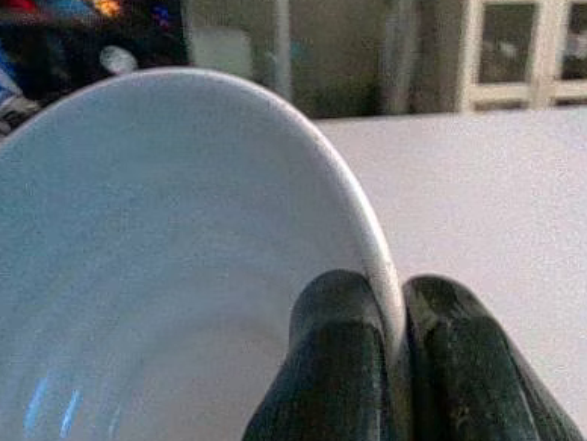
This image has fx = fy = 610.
- How far does point <5, 384> lie from the point of view of this shot? A rough figure will do. Say it as you would aloud.
- Sixteen centimetres.
- What distance separates point <102, 288> from the camera? A rough figure will do. Say it as you would aloud.
- Sixteen centimetres.
- Give the depth of the white bowl at <111, 391> relative to the camera. A rough figure will do. Say it as you would aloud.
- Sixteen centimetres.
